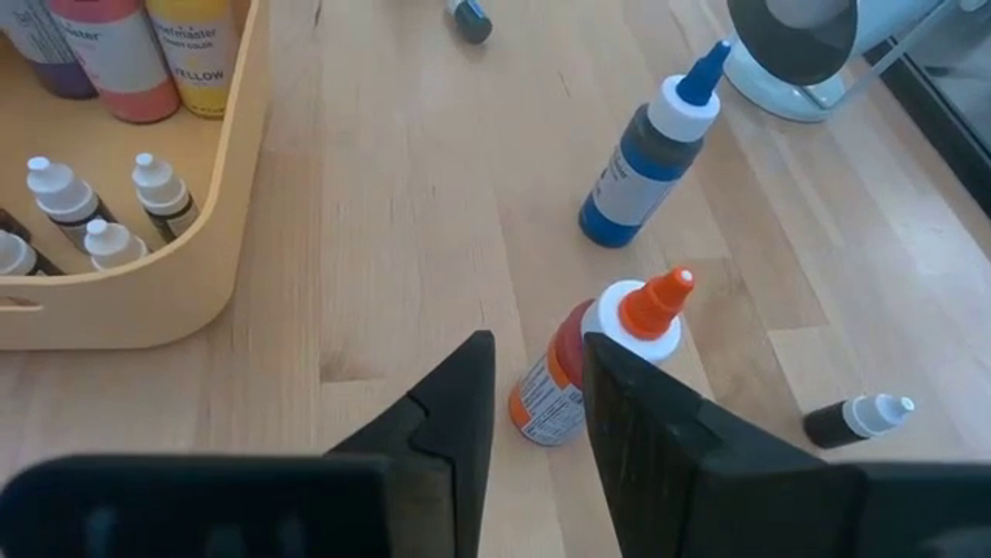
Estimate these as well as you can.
is the blue-capped bottle near (651, 148) more right than the gripper fingers
(yes/no)
Answer: yes
Along the hand's own axes, what displacement gets it to the orange-capped red bottle near (556, 375)? Answer in a sentence.
Answer: Travel 1.0 cm right, 3.6 cm down and 5.4 cm forward.
What is the projected distance from the fingertips to the blue-capped bottle near (651, 148) along the approach direction? Tell me briefly.
Answer: 13.2 cm ahead.
